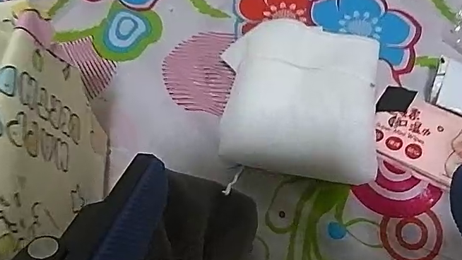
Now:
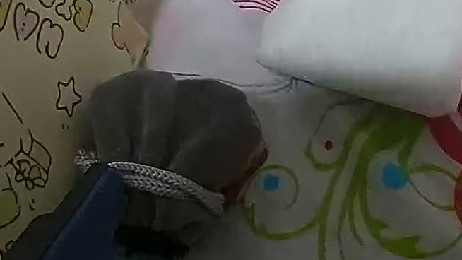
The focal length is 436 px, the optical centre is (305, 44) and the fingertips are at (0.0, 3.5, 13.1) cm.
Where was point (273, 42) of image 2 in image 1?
[231, 142]
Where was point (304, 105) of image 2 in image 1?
[256, 186]
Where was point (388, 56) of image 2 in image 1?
[323, 146]
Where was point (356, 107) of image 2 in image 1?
[299, 183]
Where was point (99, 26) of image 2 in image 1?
[84, 137]
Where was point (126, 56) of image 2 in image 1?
[100, 158]
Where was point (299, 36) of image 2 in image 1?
[253, 137]
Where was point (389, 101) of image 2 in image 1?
[327, 178]
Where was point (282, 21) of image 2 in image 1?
[235, 125]
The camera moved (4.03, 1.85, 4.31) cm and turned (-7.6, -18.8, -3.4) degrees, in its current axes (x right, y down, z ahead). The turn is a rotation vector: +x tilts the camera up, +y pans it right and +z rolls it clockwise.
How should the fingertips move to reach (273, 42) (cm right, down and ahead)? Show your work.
Match in image 1: (231, 142)
Lens distortion: small
Without the rotation = (231, 142) rotated by (7.6, 18.8, 3.4) degrees = (372, 82)
Disparity in x = 372 − 273 = 99 px
Pixels from centre = 372 − 305 = 67 px
Depth = (focal length × move right − pixels from centre × move ahead) ÷ disparity = (436 × 4.03 − 67 × 4.31) ÷ 99 = (1757.08 − 288.77) ÷ 99 = 1468.31 ÷ 99 = 14.8 cm
Right of the camera = (x − centre x) × depth ÷ focal length = (273 − 305) × 14.8 ÷ 436 = -1.1 cm
Down from the camera = (y − centre y) × depth ÷ focal length = (42 − 44) × 14.8 ÷ 436 = -0.1 cm
From the fingertips = (right, down, depth) − fingertips = (-1.1, -0.1, 14.8) − (0.0, 3.5, 13.1) = (-1.1, -3.6, 1.7) cm
Between the fingers? no
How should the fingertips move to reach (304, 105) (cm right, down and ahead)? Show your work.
Match in image 1: (256, 186)
Lens distortion: small
Without the rotation = (256, 186) rotated by (7.6, 18.8, 3.4) degrees = (394, 127)
Disparity in x = 394 − 304 = 90 px
Pixels from centre = 394 − 305 = 89 px
Depth = (focal length × move right − pixels from centre × move ahead) ÷ disparity = (436 × 4.03 − 89 × 4.31) ÷ 90 = (1757.08 − 383.59) ÷ 90 = 1373.49 ÷ 90 = 15.3 cm
Right of the camera = (x − centre x) × depth ÷ focal length = (304 − 305) × 15.3 ÷ 436 = 0.0 cm
Down from the camera = (y − centre y) × depth ÷ focal length = (105 − 44) × 15.3 ÷ 436 = 2.1 cm
From the fingertips = (right, down, depth) − fingertips = (0.0, 2.1, 15.3) − (0.0, 3.5, 13.1) = (0.0, -1.4, 2.2) cm
Between the fingers? no
